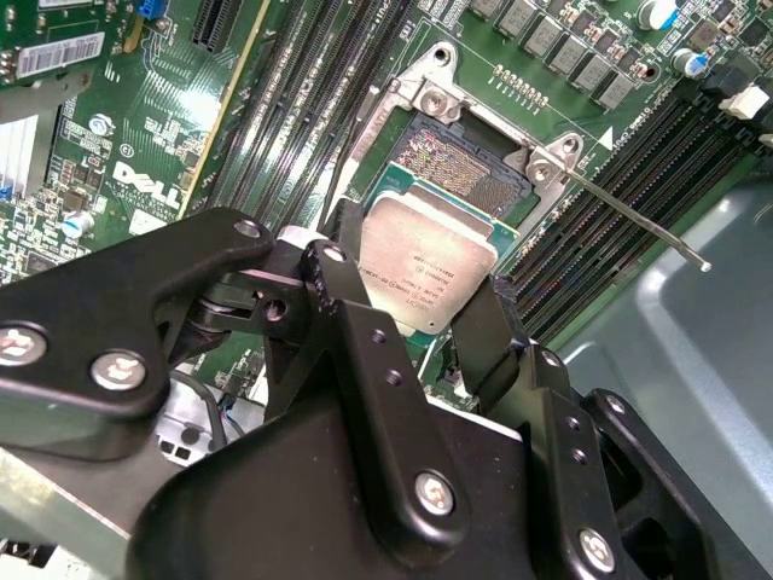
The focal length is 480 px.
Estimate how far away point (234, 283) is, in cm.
10.1
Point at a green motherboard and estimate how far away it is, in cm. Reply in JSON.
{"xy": [557, 61], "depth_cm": 14.9}
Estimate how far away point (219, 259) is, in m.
0.092
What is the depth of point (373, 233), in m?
0.141
